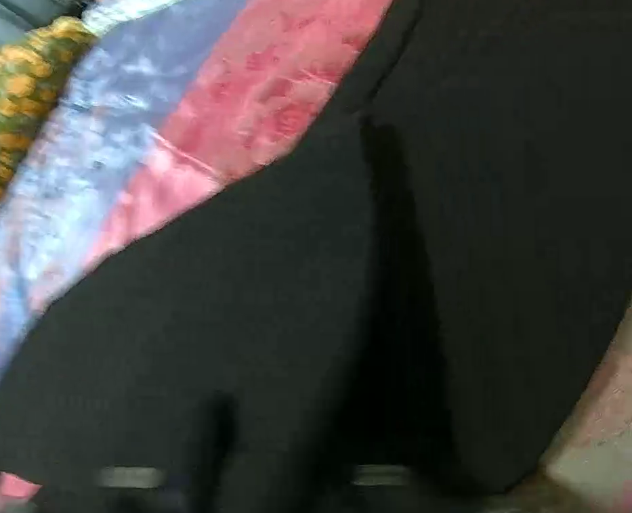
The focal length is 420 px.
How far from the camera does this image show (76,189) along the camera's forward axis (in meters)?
0.336

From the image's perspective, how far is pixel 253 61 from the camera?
0.656 feet

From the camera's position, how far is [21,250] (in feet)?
1.358

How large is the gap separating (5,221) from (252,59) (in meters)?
0.658

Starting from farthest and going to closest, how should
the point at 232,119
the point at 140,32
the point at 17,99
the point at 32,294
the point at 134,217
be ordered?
the point at 17,99, the point at 140,32, the point at 32,294, the point at 134,217, the point at 232,119

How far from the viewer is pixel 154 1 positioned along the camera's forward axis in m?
0.517

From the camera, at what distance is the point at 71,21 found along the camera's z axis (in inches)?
27.80

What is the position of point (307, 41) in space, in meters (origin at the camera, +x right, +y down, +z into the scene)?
(-0.001, -0.099, 0.174)

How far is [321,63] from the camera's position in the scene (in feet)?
0.526

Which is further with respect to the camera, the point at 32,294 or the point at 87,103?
the point at 87,103

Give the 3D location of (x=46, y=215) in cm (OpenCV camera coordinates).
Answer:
(-29.3, -5.1, 38.7)

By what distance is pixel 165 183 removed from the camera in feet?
0.682

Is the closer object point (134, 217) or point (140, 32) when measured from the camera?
point (134, 217)

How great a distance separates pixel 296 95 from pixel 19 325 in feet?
1.057

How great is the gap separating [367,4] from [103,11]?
108.9cm

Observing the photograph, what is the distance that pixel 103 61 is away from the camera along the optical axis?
56.3 centimetres

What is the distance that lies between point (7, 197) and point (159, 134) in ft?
2.306

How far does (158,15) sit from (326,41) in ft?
1.349

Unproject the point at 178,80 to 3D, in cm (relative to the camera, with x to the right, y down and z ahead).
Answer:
(-9.4, -12.9, 26.8)

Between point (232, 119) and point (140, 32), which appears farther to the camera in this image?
point (140, 32)

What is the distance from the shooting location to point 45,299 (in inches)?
10.96

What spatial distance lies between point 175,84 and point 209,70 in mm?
47

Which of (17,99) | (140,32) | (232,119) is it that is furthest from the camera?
(17,99)
